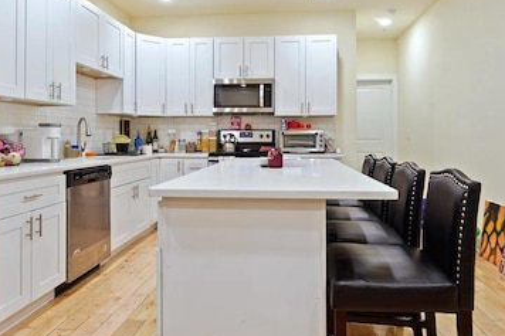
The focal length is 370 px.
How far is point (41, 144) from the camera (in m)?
2.818
